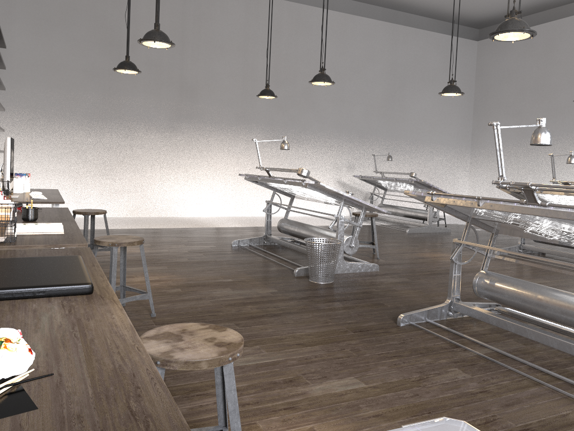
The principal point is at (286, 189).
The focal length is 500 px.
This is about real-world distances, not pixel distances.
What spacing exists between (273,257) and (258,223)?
3231 mm

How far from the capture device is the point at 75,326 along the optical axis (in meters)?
1.13

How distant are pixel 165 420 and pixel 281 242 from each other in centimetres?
529

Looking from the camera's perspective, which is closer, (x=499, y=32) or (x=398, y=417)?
(x=398, y=417)

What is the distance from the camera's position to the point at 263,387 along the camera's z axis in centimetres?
234

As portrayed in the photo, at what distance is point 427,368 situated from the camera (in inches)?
105

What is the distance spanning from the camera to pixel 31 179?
26.7 feet

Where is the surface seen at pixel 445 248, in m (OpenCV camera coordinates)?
(2.19, 0.82, 6.87)

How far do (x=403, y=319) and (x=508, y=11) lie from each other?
7.44 feet

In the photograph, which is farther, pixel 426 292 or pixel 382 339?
pixel 426 292

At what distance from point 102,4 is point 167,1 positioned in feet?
3.70

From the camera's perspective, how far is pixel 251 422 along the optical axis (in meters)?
2.02

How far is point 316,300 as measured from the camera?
3909 millimetres

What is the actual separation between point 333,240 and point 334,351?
95.3 inches

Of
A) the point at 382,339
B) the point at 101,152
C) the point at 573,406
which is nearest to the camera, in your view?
the point at 573,406

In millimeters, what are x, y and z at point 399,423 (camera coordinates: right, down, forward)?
(469, 971, 2063)

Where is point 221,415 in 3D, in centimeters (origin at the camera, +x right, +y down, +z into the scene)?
(-22, 76, 168)

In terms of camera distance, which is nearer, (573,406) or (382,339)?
(573,406)

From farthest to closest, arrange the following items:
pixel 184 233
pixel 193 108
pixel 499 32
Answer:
pixel 193 108
pixel 184 233
pixel 499 32

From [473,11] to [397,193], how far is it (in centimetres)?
468

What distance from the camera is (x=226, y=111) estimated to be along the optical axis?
957 centimetres

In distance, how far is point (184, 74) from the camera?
30.1ft

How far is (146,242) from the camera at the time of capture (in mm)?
6266
